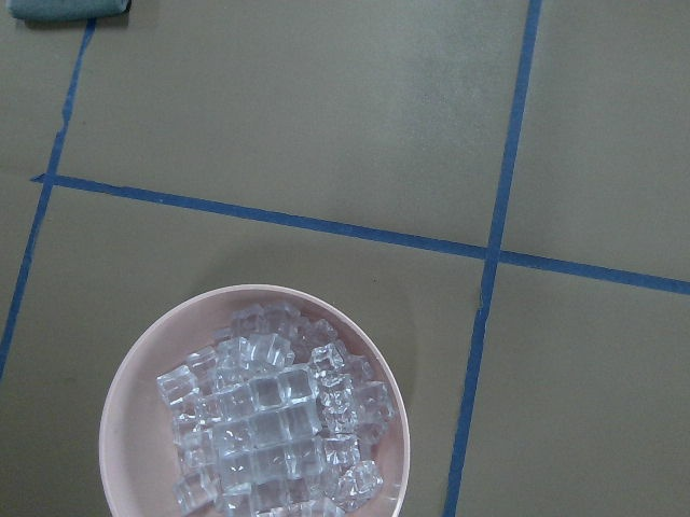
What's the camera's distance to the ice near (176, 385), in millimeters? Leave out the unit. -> 370
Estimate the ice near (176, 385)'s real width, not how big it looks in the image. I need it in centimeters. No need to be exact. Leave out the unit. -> 3
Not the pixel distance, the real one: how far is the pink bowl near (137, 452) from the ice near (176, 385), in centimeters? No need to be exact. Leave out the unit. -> 5
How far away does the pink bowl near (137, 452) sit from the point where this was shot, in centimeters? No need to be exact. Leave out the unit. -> 35
